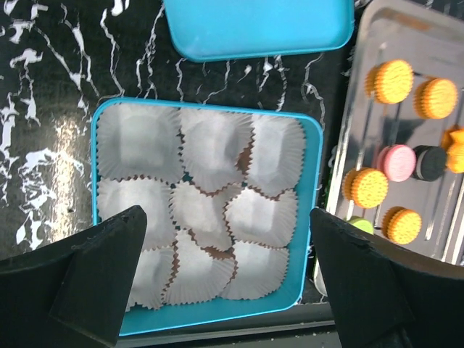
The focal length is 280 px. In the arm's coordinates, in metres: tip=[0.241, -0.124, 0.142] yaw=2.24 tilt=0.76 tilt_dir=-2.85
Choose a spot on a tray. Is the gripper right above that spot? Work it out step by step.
Tray: at (362, 43)
Spot straight below the gripper: (190, 178)
Gap right in the picture ≈ 0.186 m
Gap up in the picture ≈ 0.135 m
Picture right, in the arm's axes = (cos(yaw), sin(yaw)) = (cos(2.24), sin(2.24)) = (-0.620, 0.784)
Picture up, in the arm's axes = (-sin(yaw), cos(yaw)) = (-0.784, -0.620)
Move = gap right × picture right + gap up × picture up = 0.186 × (-0.620, 0.784) + 0.135 × (-0.784, -0.620) = (-0.221, 0.062) m
Goal = tip + move = (0.241, -0.124) + (-0.221, 0.062) = (0.020, -0.062) m
Distance to move = √((-0.221)² + 0.062²) = 0.230 m
Lined up (within 0.02 m)? 0.230 ≥ 0.02, so no
